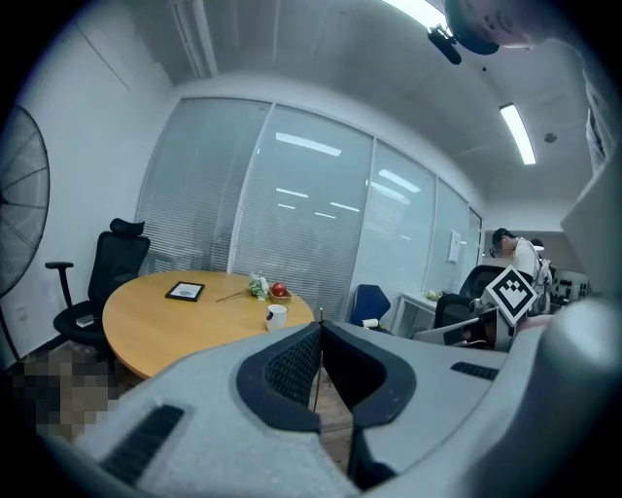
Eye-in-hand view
Which one is closer to the lens, the cup @ (276, 316) or the surface at (362, 212), in this image?
Answer: the cup @ (276, 316)
Give an estimate of the distance between the cup @ (276, 316) and the surface at (206, 300). Report lengths in m. Roughly is fine.
Answer: 0.4m
I want to know how far the surface at (377, 316) is from the surface at (224, 253). Report lengths in m. Roughly is fine.
Answer: 1.5m
